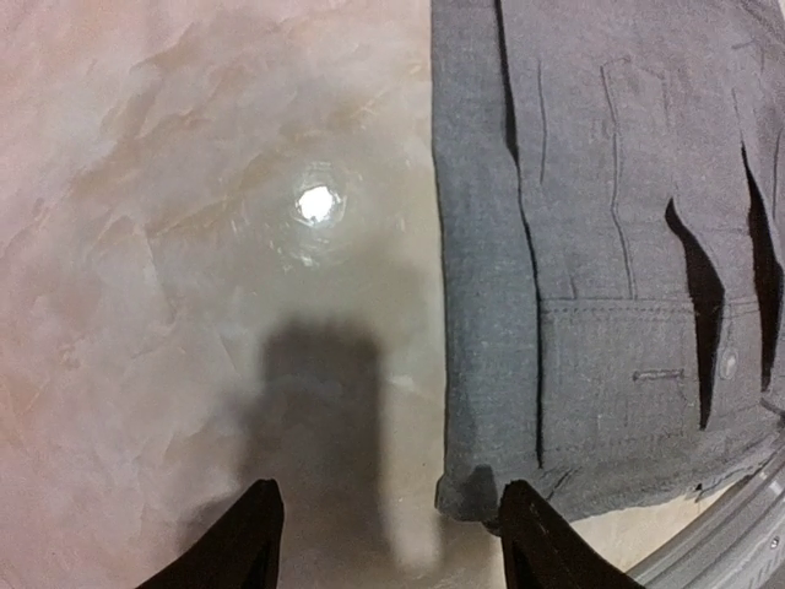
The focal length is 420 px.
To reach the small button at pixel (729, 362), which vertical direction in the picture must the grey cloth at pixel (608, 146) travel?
down

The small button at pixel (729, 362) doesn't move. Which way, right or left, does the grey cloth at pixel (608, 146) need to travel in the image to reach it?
right

